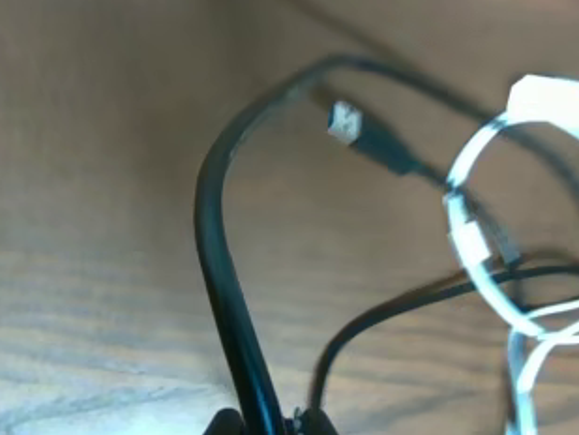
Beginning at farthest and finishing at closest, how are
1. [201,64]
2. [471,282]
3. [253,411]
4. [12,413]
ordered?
[471,282] > [201,64] > [12,413] > [253,411]

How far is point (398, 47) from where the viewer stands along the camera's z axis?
0.269 meters

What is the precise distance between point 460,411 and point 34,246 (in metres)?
0.188

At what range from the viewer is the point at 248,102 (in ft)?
0.823

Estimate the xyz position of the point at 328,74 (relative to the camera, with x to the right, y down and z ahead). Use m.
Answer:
(0.016, -0.061, 0.260)

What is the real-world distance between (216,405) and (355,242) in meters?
0.087

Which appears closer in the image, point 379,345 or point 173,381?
point 173,381

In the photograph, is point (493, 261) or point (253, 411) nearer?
point (253, 411)

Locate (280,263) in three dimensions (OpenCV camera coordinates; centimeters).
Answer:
(-0.4, 1.9, 24.8)

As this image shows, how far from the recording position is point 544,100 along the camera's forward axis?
0.932 feet

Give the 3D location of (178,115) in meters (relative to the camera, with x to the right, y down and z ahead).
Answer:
(-0.045, -0.041, 0.244)

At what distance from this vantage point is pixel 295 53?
25.7 cm

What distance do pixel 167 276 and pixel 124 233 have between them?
0.078 ft

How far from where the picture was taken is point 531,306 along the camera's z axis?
274 mm

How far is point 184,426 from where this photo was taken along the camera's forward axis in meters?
0.234

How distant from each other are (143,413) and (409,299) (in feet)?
0.388

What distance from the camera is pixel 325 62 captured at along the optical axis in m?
0.260

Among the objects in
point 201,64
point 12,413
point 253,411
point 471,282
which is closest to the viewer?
point 253,411

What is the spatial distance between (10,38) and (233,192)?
0.341 ft

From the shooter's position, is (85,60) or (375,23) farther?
(375,23)

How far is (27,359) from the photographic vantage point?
223 mm

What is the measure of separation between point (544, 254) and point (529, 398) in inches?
2.54

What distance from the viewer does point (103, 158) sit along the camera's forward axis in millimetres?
236
